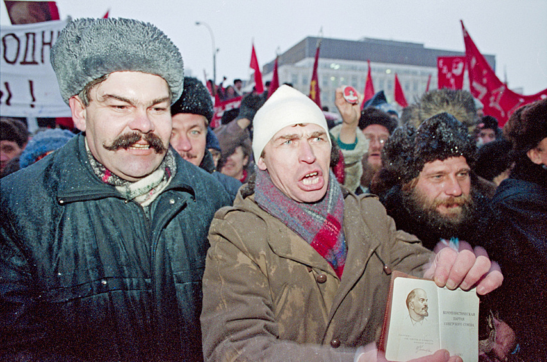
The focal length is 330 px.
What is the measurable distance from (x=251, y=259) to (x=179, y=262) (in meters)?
0.49

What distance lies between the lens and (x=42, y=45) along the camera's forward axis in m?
4.02

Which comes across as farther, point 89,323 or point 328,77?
point 328,77

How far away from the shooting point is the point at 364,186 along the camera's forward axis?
12.4ft

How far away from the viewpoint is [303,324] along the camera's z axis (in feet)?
5.31

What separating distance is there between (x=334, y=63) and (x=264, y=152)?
56712mm

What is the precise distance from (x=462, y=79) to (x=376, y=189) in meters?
4.69

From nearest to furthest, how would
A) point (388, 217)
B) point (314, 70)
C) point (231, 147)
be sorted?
point (388, 217), point (231, 147), point (314, 70)

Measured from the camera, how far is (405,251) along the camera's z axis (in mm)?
1882

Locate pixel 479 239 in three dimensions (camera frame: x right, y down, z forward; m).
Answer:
(1.35, 0.38, 2.20)

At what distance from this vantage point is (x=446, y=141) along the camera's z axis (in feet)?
7.49

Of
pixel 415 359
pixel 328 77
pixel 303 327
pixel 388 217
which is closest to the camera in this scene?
pixel 415 359

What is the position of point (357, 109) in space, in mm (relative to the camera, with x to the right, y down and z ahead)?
(791, -673, 3164)

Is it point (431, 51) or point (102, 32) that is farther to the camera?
point (431, 51)

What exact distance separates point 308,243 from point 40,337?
1.33m

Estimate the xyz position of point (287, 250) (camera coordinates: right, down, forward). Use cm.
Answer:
(7, 34, 165)

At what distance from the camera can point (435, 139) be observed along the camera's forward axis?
7.58 feet

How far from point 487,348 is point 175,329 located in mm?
1638

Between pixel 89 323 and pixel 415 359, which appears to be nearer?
pixel 415 359

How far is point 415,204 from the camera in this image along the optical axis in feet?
7.79

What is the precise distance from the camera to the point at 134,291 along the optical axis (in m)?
1.73

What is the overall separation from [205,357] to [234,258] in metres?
0.44

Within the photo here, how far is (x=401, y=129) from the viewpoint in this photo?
8.38 ft
